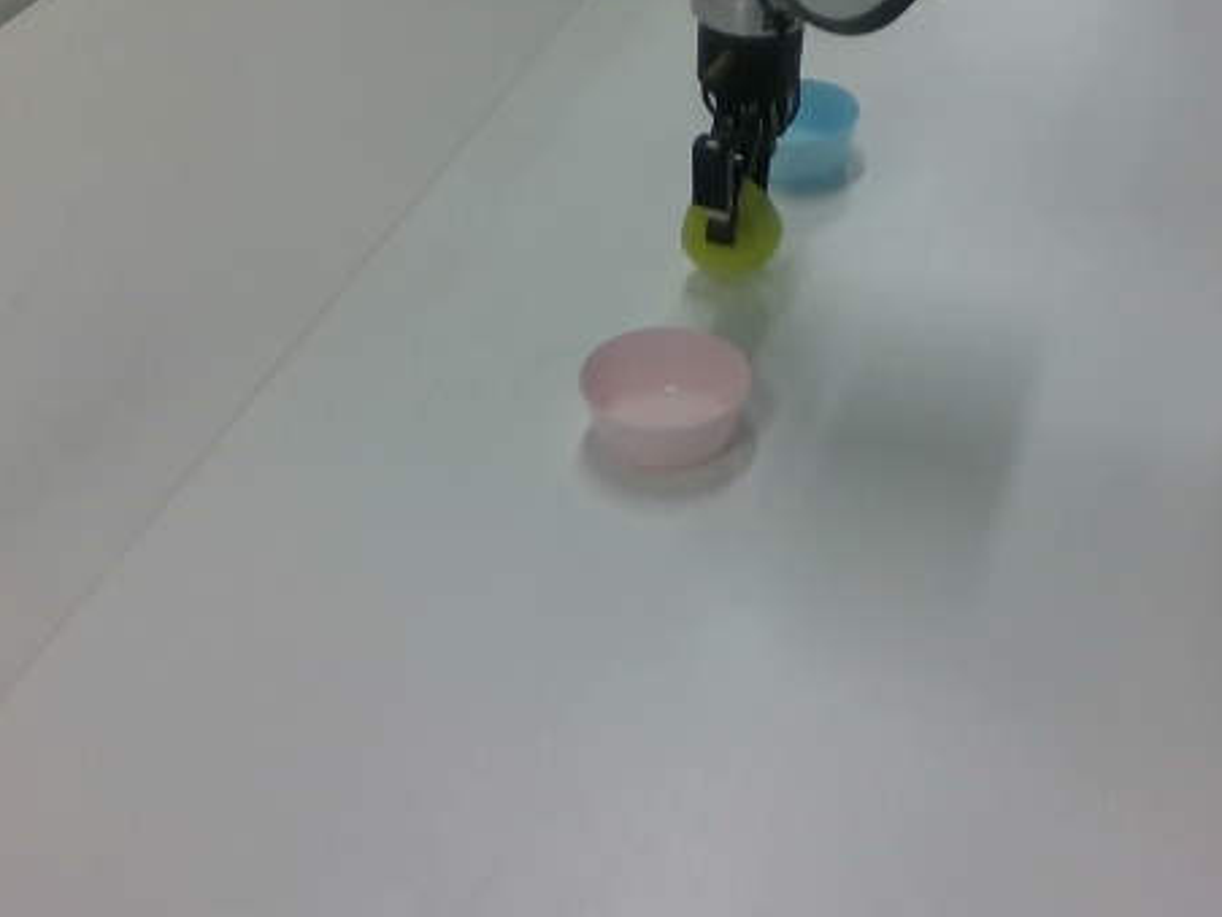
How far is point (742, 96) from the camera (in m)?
1.16
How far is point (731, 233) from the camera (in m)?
1.23
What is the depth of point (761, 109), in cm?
120.3
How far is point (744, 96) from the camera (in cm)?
115.8
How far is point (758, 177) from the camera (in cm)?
127.7
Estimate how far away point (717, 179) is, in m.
1.17
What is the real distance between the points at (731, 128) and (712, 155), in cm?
2.8
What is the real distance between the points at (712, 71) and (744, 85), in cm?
2.6
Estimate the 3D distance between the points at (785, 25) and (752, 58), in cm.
3.8
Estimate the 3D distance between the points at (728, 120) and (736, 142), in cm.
1.8
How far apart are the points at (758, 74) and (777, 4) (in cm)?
5.7
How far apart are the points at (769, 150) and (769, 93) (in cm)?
10.5
